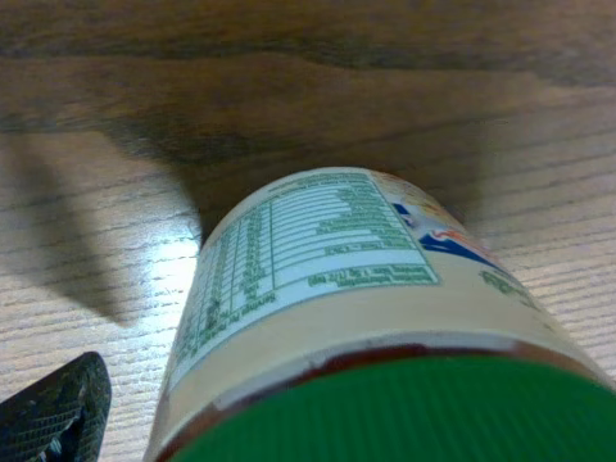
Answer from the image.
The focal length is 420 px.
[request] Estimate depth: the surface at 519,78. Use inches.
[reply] 3.6
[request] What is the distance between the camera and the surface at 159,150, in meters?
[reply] 0.090
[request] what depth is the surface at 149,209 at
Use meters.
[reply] 0.096
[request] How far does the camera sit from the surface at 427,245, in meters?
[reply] 0.065
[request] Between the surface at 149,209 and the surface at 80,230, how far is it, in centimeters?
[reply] 1.7
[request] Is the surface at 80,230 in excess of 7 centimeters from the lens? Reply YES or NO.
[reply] YES.
